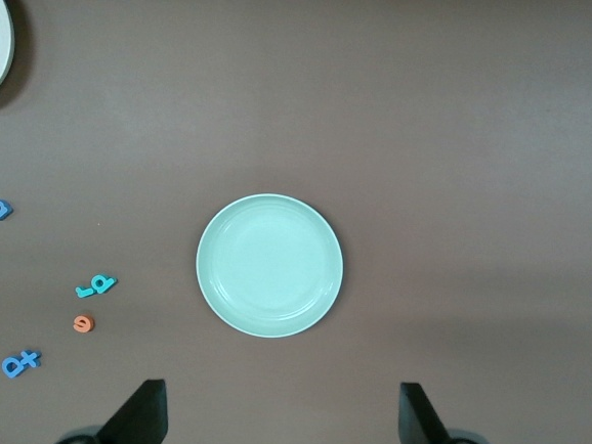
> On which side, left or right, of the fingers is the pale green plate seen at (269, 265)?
left
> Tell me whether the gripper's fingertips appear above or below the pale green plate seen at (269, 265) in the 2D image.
below
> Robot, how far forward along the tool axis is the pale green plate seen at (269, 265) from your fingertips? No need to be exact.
391 millimetres
